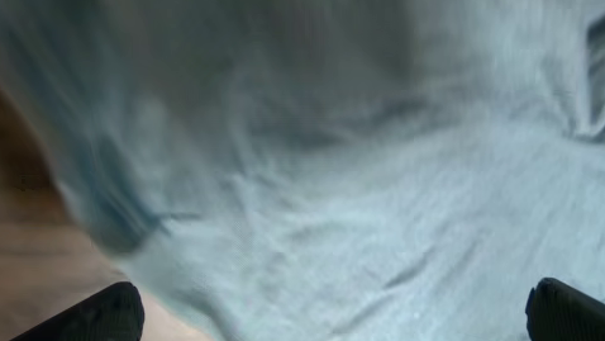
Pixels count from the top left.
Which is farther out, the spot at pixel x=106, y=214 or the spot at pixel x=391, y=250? The spot at pixel x=391, y=250.
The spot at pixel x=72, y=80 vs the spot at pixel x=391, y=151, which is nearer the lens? The spot at pixel x=72, y=80.
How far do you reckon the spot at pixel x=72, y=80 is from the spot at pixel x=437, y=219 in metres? ~0.128 metres.
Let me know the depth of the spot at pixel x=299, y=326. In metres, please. ~0.154 metres.
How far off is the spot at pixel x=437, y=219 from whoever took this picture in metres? ~0.158 metres.
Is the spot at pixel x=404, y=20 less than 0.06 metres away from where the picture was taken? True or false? False.
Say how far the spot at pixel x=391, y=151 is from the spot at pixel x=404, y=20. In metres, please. ~0.043 metres.
